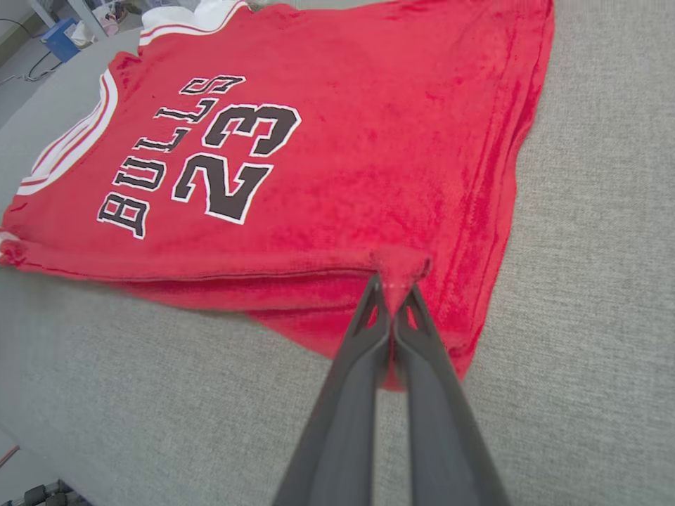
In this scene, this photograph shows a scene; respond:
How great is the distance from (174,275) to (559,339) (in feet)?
0.672

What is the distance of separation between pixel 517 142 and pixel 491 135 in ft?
0.047

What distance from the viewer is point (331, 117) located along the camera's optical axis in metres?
0.233

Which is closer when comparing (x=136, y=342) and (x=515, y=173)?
(x=515, y=173)

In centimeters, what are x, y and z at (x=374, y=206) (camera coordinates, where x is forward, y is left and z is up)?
(18.9, -2.0, 2.5)

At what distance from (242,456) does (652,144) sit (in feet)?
0.827

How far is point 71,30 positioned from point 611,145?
196.3 centimetres

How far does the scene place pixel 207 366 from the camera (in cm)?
20.0

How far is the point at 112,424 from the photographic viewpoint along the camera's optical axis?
21.8 cm

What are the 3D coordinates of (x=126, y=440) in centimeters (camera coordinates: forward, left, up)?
(21.0, 12.1, -10.8)

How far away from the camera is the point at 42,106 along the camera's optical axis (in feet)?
1.564

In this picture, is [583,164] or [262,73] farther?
[262,73]

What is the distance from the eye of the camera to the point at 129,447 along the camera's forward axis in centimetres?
20.8

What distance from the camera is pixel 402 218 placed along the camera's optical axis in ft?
0.588

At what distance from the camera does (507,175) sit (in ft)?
0.549

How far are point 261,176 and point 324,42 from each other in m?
0.133

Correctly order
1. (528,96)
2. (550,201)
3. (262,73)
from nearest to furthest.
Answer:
(550,201)
(528,96)
(262,73)

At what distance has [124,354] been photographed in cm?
23.1

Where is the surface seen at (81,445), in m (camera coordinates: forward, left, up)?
(0.225, 0.157, -0.119)

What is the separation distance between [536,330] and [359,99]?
18.0 cm

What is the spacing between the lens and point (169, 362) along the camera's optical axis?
0.697 ft

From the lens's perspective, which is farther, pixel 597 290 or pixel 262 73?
pixel 262 73

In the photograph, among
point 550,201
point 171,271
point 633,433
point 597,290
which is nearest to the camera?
point 633,433
